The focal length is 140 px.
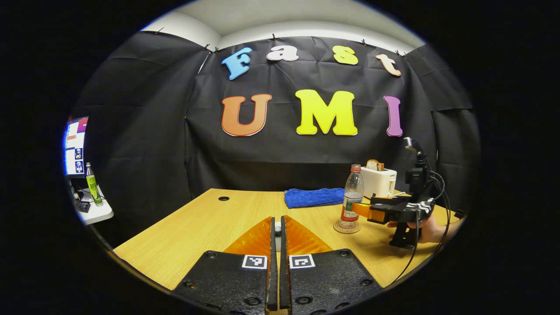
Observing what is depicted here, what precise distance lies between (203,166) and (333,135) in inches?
28.75

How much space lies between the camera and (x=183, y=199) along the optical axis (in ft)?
2.02

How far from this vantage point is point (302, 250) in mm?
80

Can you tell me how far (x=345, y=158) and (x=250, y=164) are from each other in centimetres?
48.0

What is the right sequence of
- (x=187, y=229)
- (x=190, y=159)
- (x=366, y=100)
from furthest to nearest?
(x=190, y=159), (x=366, y=100), (x=187, y=229)

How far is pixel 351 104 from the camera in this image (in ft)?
2.03

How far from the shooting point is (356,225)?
32.3 centimetres

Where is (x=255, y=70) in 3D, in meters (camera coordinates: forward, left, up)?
(0.695, 0.151, 0.636)

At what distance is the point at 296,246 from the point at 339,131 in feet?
2.19

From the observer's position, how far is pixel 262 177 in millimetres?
684

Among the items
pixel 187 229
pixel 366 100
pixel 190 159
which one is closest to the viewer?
pixel 187 229

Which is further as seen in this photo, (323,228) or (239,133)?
(239,133)

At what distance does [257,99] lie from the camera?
699 mm

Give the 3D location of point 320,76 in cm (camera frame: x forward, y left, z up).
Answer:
(63.7, -23.5, 53.9)

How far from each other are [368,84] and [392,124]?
0.31 m

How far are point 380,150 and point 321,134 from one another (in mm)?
365

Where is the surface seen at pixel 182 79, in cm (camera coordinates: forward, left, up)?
(58.0, 63.2, 58.8)

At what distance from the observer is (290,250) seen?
80 mm

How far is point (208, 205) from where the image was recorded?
0.46 m

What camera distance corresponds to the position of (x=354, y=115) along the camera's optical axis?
62.1cm

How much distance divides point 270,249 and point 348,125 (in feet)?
2.33

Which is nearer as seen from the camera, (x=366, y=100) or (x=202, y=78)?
(x=366, y=100)

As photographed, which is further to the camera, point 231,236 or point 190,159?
point 190,159
